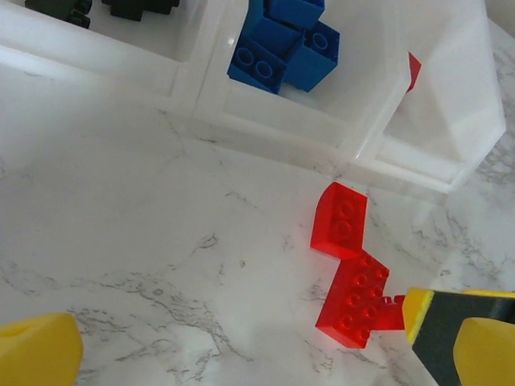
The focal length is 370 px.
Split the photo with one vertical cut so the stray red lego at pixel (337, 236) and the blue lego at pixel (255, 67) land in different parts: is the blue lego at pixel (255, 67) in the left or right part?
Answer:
left
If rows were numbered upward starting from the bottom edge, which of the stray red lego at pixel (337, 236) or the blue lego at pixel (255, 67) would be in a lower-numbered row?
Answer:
the stray red lego
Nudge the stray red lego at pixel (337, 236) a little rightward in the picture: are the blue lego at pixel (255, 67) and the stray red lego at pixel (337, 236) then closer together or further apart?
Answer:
further apart
